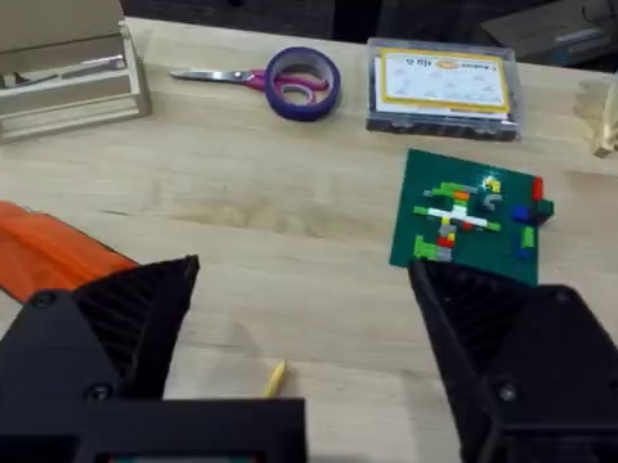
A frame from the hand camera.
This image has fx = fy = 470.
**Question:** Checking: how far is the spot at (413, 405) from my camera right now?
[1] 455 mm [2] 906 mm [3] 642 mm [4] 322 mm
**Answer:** [1] 455 mm

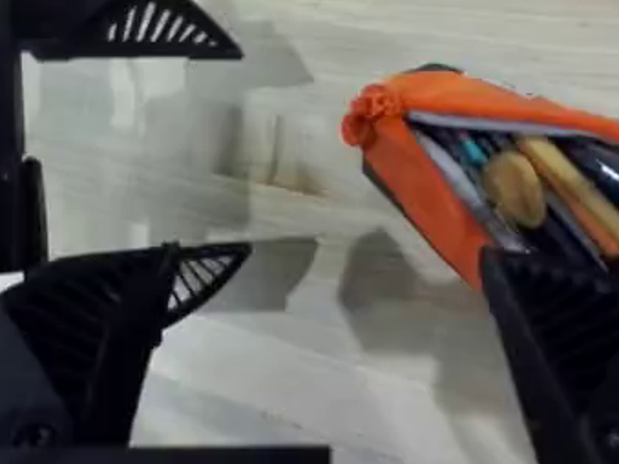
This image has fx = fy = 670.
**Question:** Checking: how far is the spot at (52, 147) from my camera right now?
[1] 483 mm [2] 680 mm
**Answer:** [1] 483 mm

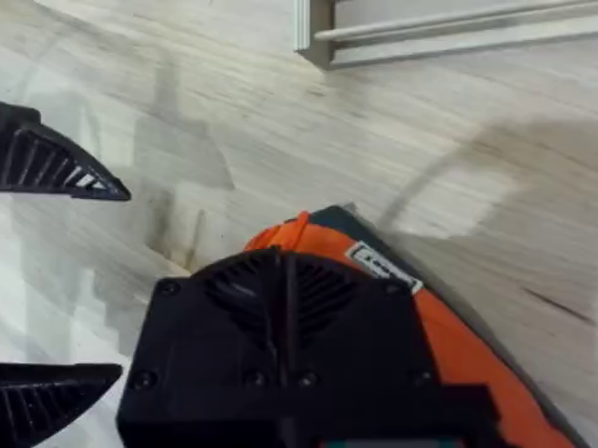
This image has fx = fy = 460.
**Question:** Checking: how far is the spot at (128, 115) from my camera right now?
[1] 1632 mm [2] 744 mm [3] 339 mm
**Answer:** [3] 339 mm

